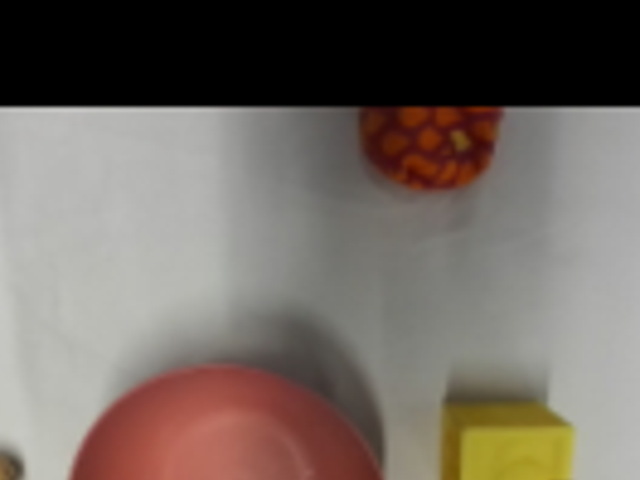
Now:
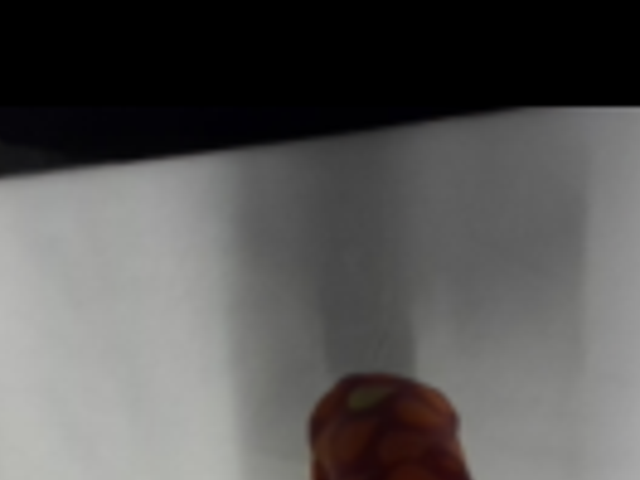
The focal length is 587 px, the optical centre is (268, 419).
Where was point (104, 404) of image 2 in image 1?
[194, 150]
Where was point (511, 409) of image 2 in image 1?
[515, 159]
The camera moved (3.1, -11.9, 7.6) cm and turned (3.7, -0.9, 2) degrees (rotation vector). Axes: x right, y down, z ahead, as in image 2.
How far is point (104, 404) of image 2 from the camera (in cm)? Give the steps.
In image 1: (194, 150)
Lens distortion: small
Corrected for the turn = (194, 150) rotated by (-3.7, 0.9, -2) degrees = (197, 198)
Parallax in y = 198 − 404 = -206 px
Pixels from centre = 198 − 419 = -221 px
Depth = (focal length × move down − pixels from centre × move ahead) ÷ parallax = (587 × (-11.9) − (-221) × 7.6) ÷ (-206) = (-6985.3 − (-1679.6)) ÷ (-206) = -5305.7 ÷ (-206) = 25.8 cm
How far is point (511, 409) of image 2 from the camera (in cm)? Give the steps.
In image 1: (515, 159)
Lens distortion: small
Corrected for the turn = (515, 159) rotated by (-3.7, 0.9, -2) degrees = (511, 193)
Parallax in y = 193 − 409 = -216 px
Pixels from centre = 193 − 419 = -226 px
Depth = (focal length × move down − pixels from centre × move ahead) ÷ parallax = (587 × (-11.9) − (-226) × 7.6) ÷ (-216) = (-6985.3 − (-1717.6)) ÷ (-216) = -5267.7 ÷ (-216) = 24.4 cm
